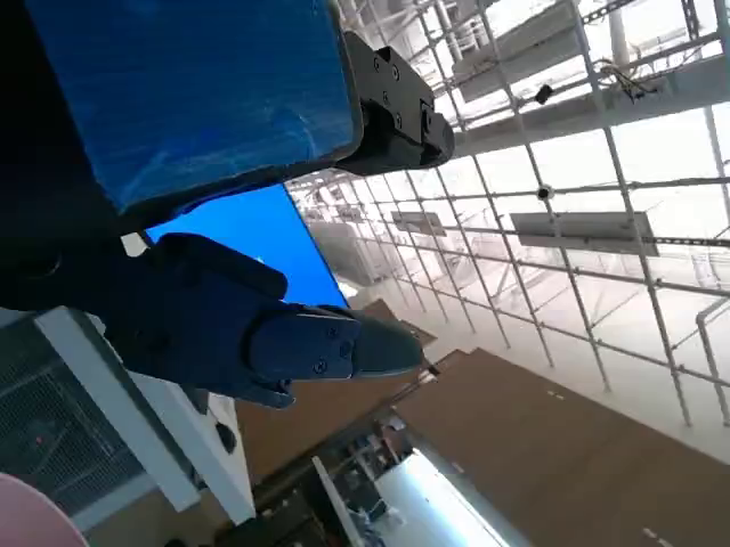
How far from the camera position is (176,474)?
87.6 cm

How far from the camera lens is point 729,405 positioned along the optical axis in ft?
9.29

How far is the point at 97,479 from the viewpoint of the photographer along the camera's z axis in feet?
3.07

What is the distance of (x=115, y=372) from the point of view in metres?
0.86

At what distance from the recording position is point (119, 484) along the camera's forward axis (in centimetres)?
94.0

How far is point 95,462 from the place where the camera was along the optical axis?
943mm

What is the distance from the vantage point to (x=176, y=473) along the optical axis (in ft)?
2.88
